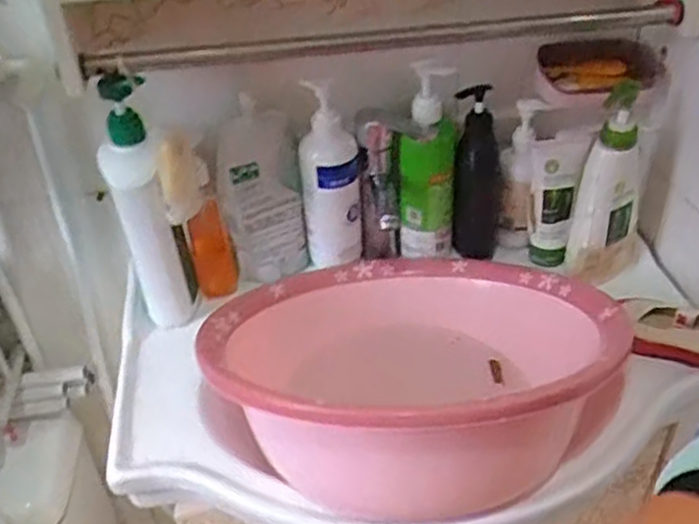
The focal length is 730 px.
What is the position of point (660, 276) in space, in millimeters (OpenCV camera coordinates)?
(374, 17, 876)

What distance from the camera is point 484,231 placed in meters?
0.898

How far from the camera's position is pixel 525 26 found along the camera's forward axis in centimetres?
71.8

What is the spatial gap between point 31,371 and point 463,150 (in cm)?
65.8

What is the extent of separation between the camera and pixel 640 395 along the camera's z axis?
29.52 inches

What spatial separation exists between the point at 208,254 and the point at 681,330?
1.748 ft

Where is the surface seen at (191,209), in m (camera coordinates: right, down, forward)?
(-0.164, -0.055, 0.758)

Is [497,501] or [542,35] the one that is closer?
[497,501]

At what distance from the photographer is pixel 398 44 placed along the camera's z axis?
74.8 cm

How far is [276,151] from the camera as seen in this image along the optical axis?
82.9 centimetres

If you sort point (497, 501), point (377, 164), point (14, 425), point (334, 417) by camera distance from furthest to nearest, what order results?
1. point (14, 425)
2. point (377, 164)
3. point (497, 501)
4. point (334, 417)

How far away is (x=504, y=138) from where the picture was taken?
86.1 centimetres

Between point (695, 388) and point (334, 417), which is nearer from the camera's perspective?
point (334, 417)

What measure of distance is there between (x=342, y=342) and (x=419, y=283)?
11.6 cm

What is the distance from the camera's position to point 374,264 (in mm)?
886

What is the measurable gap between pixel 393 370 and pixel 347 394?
2.44 inches

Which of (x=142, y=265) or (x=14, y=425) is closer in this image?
(x=142, y=265)

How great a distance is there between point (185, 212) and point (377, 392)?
29.4 cm

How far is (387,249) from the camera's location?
90.4 centimetres

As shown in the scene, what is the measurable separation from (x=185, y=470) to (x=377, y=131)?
0.404m

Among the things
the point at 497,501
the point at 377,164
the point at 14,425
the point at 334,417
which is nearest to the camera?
the point at 334,417

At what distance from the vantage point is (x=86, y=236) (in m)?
0.902

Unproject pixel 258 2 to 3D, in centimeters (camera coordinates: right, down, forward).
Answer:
(-9.3, -26.7, 74.7)
